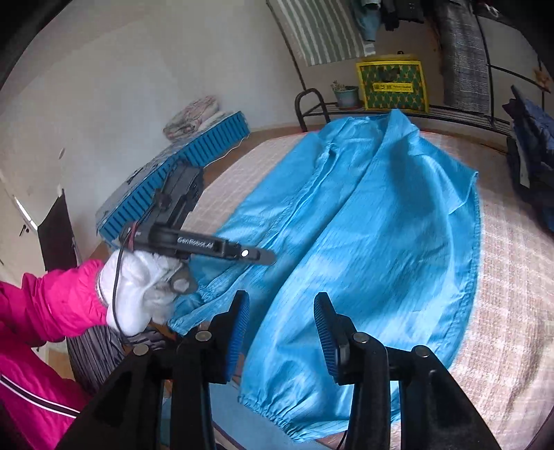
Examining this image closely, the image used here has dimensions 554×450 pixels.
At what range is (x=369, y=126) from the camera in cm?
49.0

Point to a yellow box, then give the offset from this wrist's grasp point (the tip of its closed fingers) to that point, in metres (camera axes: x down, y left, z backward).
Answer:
(391, 83), offset (-0.760, -0.528, -0.541)

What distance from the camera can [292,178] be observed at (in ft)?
1.52

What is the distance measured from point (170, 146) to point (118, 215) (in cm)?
119.6

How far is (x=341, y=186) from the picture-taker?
374mm

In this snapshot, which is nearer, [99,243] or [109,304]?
[109,304]

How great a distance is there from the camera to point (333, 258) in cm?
27.6

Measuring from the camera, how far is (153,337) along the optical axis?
410mm

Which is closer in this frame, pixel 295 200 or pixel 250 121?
pixel 295 200

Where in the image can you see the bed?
[512,312]

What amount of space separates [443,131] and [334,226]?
1.22m

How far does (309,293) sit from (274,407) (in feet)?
0.46

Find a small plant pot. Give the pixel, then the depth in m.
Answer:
[346,95], 0.907 m

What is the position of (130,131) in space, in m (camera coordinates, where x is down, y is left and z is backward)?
(-1.284, 1.741, -1.817)

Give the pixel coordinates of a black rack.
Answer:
(450, 118)

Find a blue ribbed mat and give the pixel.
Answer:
(194, 163)

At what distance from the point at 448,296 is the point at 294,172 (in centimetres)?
40.8

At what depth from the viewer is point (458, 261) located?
7.31 inches

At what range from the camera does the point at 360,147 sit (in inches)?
17.61

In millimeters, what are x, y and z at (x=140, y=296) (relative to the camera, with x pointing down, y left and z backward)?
(67, 162, -205)

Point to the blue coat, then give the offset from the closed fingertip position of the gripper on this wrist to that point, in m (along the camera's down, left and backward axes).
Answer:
[374,242], offset (-0.032, -0.131, -0.138)

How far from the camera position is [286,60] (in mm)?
1227
